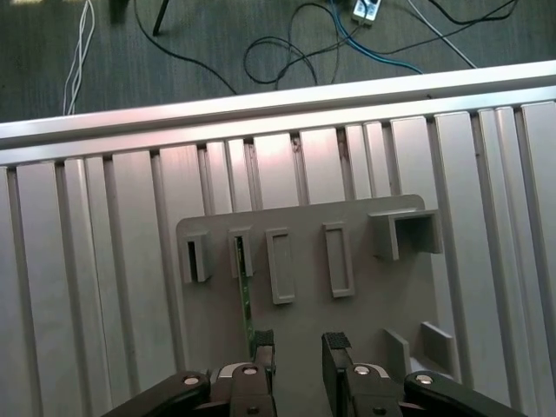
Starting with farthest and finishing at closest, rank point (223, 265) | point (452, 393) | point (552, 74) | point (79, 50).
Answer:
point (79, 50)
point (552, 74)
point (223, 265)
point (452, 393)

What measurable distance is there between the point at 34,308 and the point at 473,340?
0.368m

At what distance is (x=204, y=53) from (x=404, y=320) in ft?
3.614

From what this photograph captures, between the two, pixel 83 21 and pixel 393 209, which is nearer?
pixel 393 209

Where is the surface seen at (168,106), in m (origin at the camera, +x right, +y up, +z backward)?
(-0.091, 0.090, -0.289)

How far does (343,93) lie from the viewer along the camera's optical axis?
293 mm

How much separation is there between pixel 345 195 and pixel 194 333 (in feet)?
0.557

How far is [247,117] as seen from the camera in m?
0.299

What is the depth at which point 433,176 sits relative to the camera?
29.5 centimetres

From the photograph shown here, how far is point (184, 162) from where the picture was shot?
290 mm

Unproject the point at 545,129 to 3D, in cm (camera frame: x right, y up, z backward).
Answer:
(23.7, 7.5, -30.0)

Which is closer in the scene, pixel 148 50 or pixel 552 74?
pixel 552 74

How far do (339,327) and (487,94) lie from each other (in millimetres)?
240

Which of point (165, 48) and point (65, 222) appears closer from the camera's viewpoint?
point (65, 222)

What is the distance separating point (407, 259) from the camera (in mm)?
284

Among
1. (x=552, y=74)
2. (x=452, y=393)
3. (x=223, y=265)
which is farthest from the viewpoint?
(x=552, y=74)

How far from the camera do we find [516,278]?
0.965 feet

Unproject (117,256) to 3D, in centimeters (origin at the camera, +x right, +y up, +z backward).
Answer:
(-13.3, -3.6, -28.7)

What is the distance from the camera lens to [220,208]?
28.8 cm

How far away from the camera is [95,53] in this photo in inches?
44.00

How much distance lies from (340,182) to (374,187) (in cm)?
3.0

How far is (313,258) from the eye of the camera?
0.918 ft

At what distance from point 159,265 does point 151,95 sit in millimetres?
984
